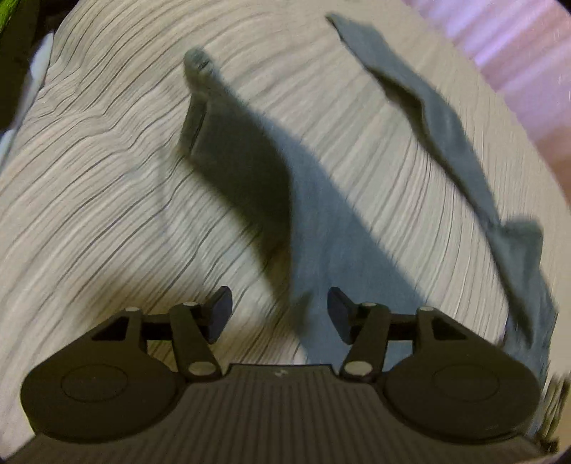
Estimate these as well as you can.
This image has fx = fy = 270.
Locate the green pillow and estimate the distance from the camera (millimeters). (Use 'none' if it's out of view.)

none

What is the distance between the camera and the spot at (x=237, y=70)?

~198 mm

